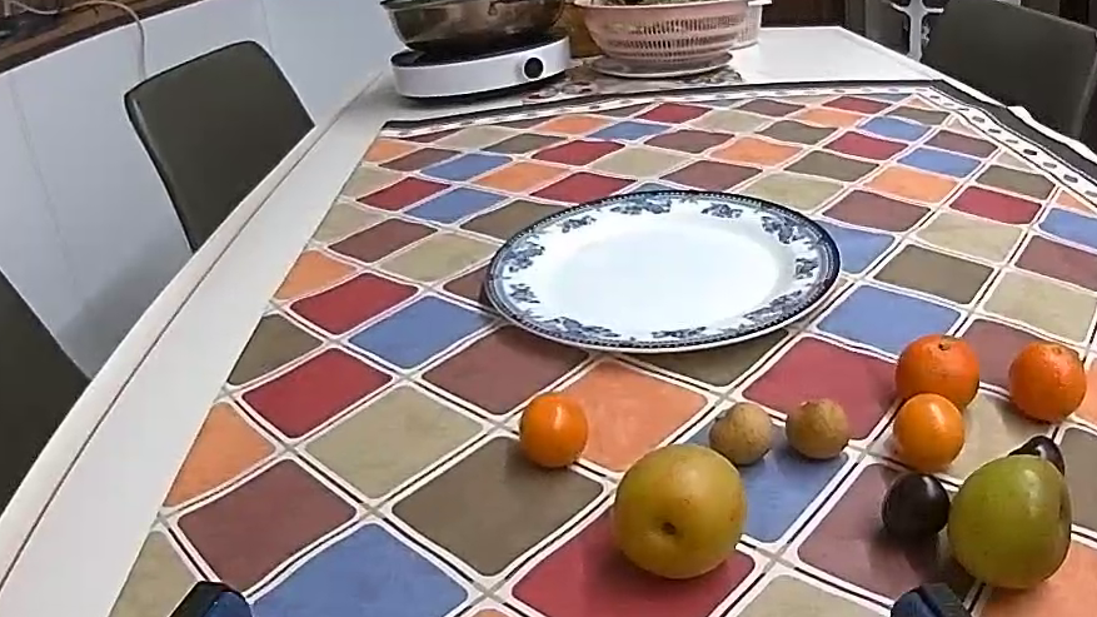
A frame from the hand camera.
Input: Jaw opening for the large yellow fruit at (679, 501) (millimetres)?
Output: 47 millimeters
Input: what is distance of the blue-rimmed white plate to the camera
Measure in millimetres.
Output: 485 millimeters
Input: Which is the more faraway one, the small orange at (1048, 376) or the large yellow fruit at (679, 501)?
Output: the small orange
